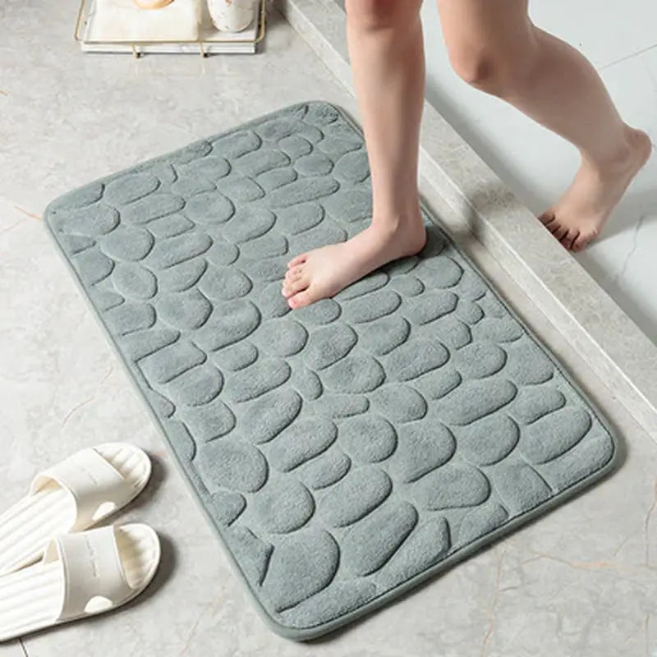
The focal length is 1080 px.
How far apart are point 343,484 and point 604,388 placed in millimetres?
347

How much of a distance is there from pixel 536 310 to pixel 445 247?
0.50 ft

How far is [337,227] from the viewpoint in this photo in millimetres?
1486

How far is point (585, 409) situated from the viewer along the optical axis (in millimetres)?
1276

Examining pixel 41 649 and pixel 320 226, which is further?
pixel 320 226

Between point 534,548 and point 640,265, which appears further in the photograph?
point 640,265

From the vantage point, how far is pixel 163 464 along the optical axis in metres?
1.27

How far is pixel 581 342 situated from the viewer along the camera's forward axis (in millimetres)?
1328

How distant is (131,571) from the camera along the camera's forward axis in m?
1.17

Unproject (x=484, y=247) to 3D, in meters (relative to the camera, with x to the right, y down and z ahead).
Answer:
(0.21, -0.11, 1.47)

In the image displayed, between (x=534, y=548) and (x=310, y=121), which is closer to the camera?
(x=534, y=548)

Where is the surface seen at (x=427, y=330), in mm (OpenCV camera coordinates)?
(125, 3, 1365)

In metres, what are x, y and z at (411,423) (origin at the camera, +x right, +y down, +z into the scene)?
(0.10, 0.11, 1.27)

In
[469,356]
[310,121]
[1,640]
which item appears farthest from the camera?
[310,121]

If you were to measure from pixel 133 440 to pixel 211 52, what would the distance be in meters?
0.74

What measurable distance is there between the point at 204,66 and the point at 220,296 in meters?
0.50

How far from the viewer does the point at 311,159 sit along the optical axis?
5.16 ft

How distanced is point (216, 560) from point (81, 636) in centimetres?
16

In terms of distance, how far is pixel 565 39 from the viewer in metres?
1.73

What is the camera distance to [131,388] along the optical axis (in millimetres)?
1331

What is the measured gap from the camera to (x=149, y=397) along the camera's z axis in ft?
4.29

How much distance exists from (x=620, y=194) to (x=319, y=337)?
444mm

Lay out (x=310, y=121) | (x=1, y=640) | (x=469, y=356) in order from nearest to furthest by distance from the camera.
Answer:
(x=1, y=640) < (x=469, y=356) < (x=310, y=121)
